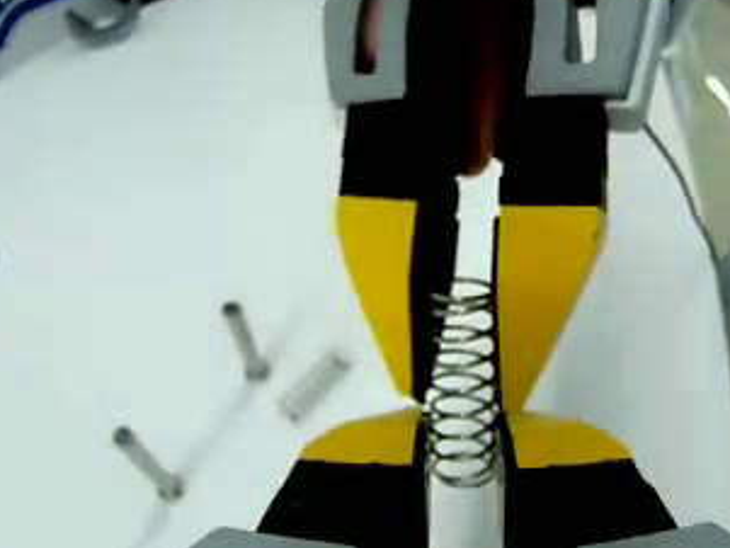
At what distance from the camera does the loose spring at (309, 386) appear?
29 cm
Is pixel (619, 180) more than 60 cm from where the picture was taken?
no
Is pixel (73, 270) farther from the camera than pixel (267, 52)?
no
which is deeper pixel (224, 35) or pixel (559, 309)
pixel (224, 35)
